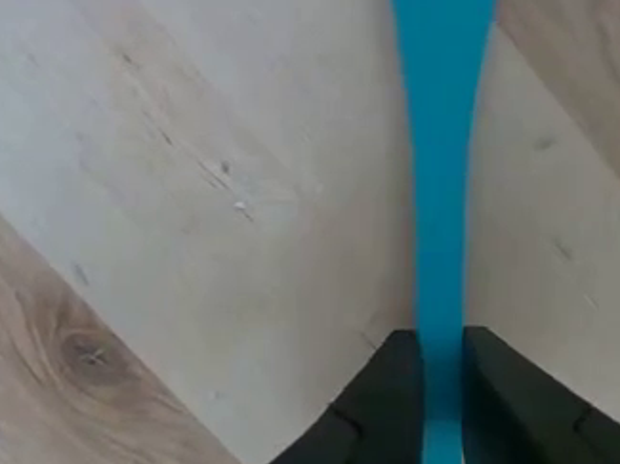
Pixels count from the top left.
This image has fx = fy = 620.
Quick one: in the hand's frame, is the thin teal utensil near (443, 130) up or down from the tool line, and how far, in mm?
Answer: It's 38mm up in the gripper's frame.
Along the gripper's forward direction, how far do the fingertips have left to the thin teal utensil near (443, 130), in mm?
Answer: The thin teal utensil near (443, 130): 10mm.
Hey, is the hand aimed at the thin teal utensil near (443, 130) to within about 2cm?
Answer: No.
